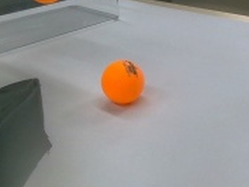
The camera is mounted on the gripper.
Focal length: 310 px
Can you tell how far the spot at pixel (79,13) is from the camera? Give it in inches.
18.9 in
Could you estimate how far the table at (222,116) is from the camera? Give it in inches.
10.2 in
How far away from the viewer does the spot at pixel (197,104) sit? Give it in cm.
27.8 cm
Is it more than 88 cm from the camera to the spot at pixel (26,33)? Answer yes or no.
no
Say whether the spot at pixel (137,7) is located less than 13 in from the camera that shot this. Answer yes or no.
no
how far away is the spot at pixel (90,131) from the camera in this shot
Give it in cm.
26.0 cm
